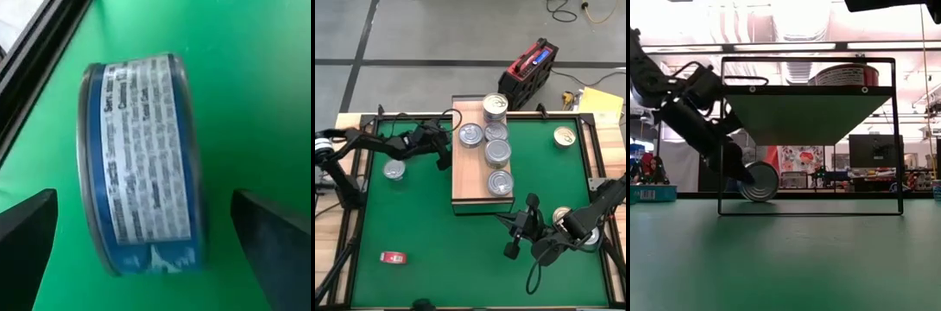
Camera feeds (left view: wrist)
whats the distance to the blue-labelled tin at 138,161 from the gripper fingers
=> 0.023 m
